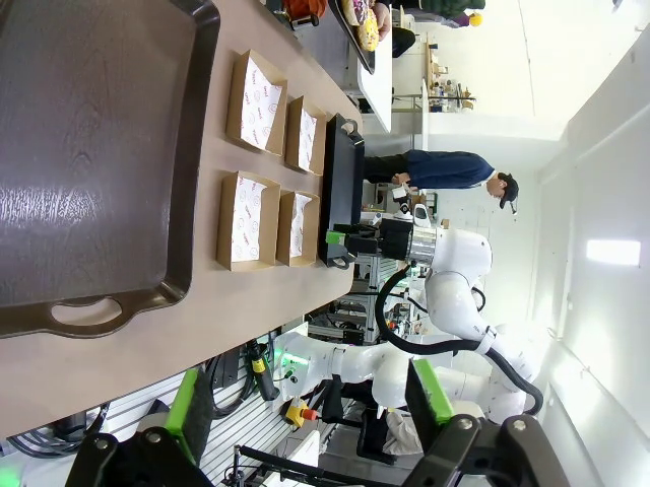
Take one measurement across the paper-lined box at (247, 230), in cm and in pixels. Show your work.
True size ~ 15.6 cm
Opposite edges: (245, 270), (252, 173)
Size in the image = sqrt((252 - 245)**2 + (270 - 173)**2) = 97 px
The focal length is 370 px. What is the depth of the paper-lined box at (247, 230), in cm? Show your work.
Distance = focal length * true size / size in the image = 370 * 15.6 / 97 = 59.5 cm
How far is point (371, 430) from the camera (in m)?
2.864
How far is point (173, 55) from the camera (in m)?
0.382
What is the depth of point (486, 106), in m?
4.016
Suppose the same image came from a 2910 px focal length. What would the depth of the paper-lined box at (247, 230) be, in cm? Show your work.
Distance = focal length * true size / size in the image = 2910 * 15.6 / 97 = 468.0 cm
